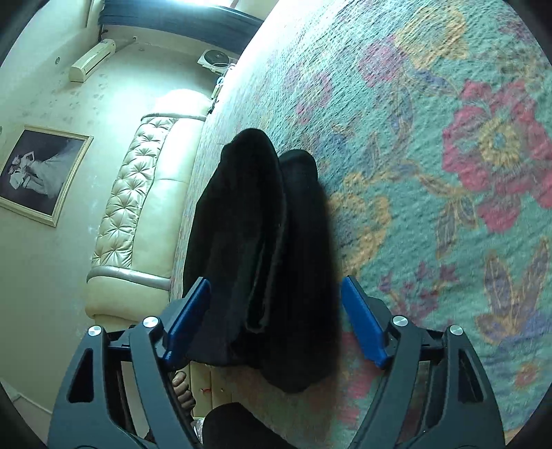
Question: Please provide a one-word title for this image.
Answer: Bedroom

Question: farther from camera: the spot at pixel column 321, row 374 or the spot at pixel column 338, row 65?
Answer: The spot at pixel column 338, row 65.

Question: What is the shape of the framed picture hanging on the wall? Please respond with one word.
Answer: Rectangular

Question: Which is at less depth: the padded cream headboard seen at column 138, row 207 or the bedspread seen at column 431, row 155?
Answer: The bedspread.

Question: What is the direct line distance between the padded cream headboard seen at column 138, row 207 and the bedspread seen at column 431, row 155, in cm?
Answer: 135.3 centimeters.

Question: Range to the spot at pixel column 346, row 133, in cm?
Answer: 15.3 centimeters.

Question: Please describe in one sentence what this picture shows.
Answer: A gripper with two black and blue fingers is positioned over a dark piece of fabric lying on a bed with a floral cover, with a tufted cream headboard and a framed picture on the wall beyond.

